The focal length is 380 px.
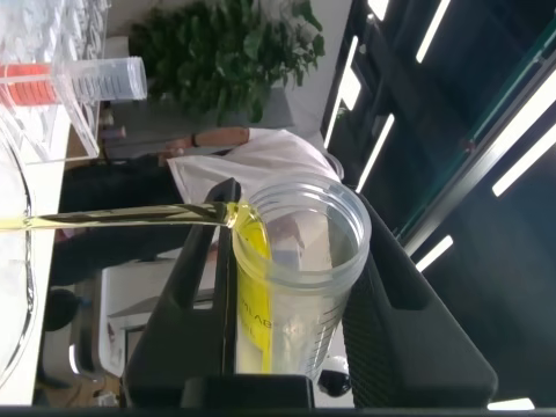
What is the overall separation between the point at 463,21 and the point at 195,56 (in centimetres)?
292.6

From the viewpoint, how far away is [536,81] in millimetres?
3066

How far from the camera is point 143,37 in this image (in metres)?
2.716

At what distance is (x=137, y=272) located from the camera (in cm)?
192.9

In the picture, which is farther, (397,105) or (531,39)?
(397,105)

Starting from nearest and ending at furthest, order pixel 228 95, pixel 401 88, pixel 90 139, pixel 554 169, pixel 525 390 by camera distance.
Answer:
pixel 90 139 → pixel 228 95 → pixel 554 169 → pixel 525 390 → pixel 401 88

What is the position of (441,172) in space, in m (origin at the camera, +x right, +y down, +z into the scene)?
(1.869, -0.415, 4.413)

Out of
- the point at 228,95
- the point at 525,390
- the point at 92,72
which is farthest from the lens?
the point at 525,390

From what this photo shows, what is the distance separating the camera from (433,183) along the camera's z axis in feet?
14.234

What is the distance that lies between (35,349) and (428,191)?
4.617 metres

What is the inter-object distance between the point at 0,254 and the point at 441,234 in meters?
5.068

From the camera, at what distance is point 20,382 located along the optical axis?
0.873 feet

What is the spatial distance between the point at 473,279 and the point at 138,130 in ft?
12.749

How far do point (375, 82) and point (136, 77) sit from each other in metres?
5.809

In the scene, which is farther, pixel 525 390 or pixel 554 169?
pixel 525 390

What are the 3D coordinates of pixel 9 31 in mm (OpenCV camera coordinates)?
(-237, -156, 317)

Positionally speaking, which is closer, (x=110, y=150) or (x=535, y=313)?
(x=110, y=150)

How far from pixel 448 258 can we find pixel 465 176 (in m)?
1.228

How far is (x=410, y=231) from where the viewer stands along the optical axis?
191.12 inches

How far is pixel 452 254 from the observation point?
462.7 cm

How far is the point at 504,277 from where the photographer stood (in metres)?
3.936

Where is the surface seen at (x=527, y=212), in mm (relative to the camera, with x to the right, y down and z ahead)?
(2362, 41, 3685)

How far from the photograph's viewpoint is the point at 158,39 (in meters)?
2.654
